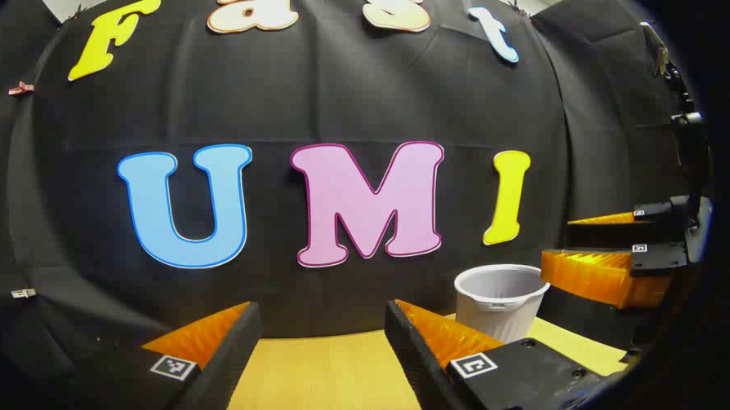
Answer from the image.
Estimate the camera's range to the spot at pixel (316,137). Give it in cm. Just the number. 51
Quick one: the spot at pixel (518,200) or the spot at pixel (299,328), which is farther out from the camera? spot at pixel (518,200)
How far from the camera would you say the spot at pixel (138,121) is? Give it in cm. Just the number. 38
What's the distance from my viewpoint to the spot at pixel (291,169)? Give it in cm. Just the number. 51
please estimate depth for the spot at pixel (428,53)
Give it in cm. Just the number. 56
